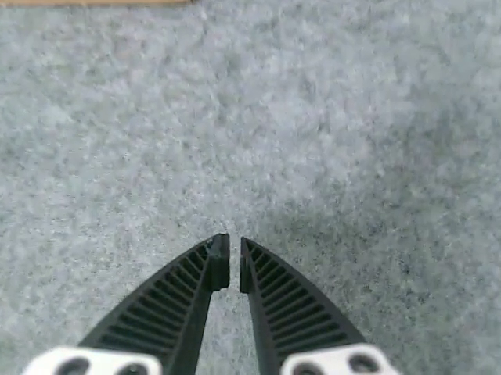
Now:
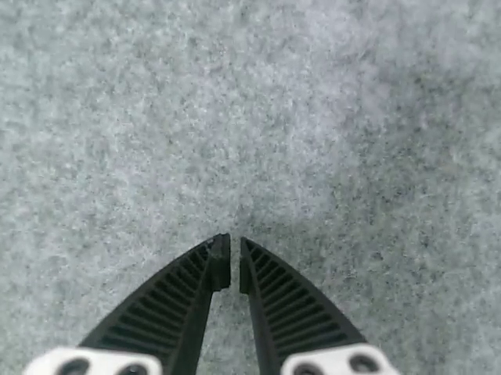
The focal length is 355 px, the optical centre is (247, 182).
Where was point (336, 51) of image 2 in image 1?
[299, 130]
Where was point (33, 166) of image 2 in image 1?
[79, 262]
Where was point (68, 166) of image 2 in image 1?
[106, 257]
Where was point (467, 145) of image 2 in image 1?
[423, 182]
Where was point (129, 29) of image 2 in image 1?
[140, 146]
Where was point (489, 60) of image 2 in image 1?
[426, 111]
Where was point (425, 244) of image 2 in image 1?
[407, 272]
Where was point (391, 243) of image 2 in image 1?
[377, 276]
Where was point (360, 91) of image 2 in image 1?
[324, 157]
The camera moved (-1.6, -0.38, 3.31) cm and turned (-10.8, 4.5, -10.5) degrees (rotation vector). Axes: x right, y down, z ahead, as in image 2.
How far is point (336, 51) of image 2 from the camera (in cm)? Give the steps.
Match in image 1: (299, 130)
Lens distortion: small
Without the rotation = (299, 130) rotated by (10.8, -4.5, 10.5) degrees = (288, 68)
Parallax in x = 288 − 336 = -48 px
Pixels from centre = 288 − 247 = 41 px
Depth = (focal length × move right − pixels from centre × move ahead) ÷ parallax = (355 × (-1.6) − 41 × 3.31) ÷ (-48) = (-568 − 135.71) ÷ (-48) = -703.71 ÷ (-48) = 14.7 cm
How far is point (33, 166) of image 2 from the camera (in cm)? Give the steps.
Match in image 1: (79, 262)
Lens distortion: small
Without the rotation = (79, 262) rotated by (10.8, -4.5, 10.5) degrees = (41, 161)
Parallax in x = 41 − 33 = 8 px, too small to triangulate
Depth by eye ≈ 13.4 cm
